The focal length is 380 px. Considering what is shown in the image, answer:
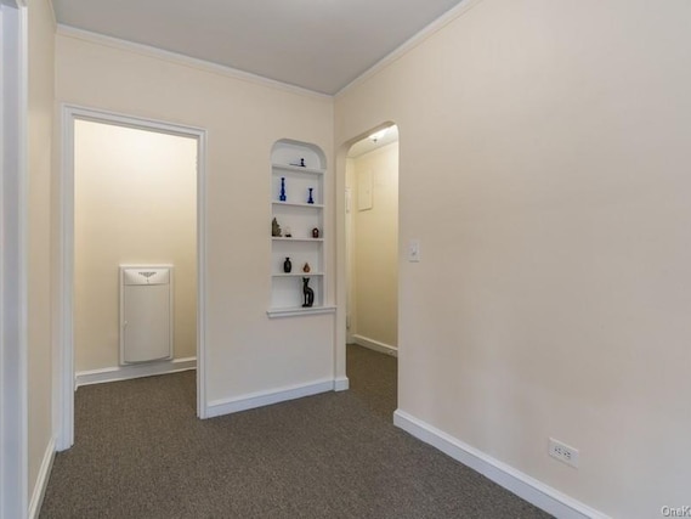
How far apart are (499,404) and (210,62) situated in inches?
116

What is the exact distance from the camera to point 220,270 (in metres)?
2.82

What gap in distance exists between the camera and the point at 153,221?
3809 mm

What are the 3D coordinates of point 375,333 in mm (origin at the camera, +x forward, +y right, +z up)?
(4852, 391, -952)

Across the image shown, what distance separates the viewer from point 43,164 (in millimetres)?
1939

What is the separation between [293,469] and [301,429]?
1.60 ft

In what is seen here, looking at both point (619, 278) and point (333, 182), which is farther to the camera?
point (333, 182)

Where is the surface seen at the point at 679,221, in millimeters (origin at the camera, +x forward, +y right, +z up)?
(1353, 1197, 135)

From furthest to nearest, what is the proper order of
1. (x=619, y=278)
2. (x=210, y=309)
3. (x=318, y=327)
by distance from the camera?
(x=318, y=327)
(x=210, y=309)
(x=619, y=278)

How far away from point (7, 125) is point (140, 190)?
248 cm

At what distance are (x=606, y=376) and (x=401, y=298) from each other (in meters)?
1.30

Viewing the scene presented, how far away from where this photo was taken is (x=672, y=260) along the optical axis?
54.1 inches

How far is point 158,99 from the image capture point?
8.57ft

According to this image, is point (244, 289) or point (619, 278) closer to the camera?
point (619, 278)

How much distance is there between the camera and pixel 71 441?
2330 millimetres

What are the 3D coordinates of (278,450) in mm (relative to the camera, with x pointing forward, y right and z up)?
(2324, -411, -1175)

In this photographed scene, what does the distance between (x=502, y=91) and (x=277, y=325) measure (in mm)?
2280

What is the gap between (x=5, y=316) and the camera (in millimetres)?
1395

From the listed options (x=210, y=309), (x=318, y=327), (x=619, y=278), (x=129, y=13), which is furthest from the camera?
(x=318, y=327)

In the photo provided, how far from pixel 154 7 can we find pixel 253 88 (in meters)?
0.89

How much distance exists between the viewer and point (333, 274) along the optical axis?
3.37 m

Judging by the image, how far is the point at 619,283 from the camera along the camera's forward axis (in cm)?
151

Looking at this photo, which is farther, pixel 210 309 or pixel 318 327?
pixel 318 327
